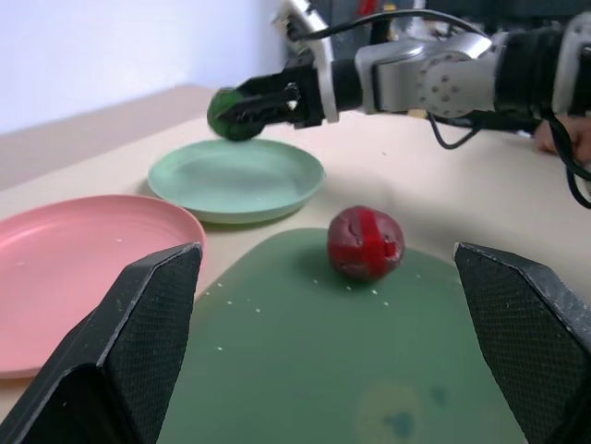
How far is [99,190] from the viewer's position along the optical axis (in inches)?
16.31

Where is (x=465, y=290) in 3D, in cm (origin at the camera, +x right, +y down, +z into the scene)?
(4.4, 1.8, 9.5)

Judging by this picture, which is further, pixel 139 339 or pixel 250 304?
pixel 250 304

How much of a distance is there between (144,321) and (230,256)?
24.9 cm

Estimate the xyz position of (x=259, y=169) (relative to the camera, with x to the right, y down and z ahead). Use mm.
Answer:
(-47, -68, 459)

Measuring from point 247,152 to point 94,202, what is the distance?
21.0 centimetres

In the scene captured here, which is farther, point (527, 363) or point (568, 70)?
point (568, 70)

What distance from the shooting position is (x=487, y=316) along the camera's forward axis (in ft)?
0.28

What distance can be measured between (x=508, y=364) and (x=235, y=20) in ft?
3.34

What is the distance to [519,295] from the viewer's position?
0.239 ft

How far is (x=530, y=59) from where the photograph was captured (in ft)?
0.86

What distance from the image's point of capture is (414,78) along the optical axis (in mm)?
312

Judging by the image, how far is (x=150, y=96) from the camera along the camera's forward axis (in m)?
0.77

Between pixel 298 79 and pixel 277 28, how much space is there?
0.161 feet

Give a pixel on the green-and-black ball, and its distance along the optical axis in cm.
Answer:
(219,108), 36.2 cm

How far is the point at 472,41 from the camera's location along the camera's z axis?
0.29 meters

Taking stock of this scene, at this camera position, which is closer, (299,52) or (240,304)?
(240,304)

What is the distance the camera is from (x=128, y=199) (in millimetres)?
341
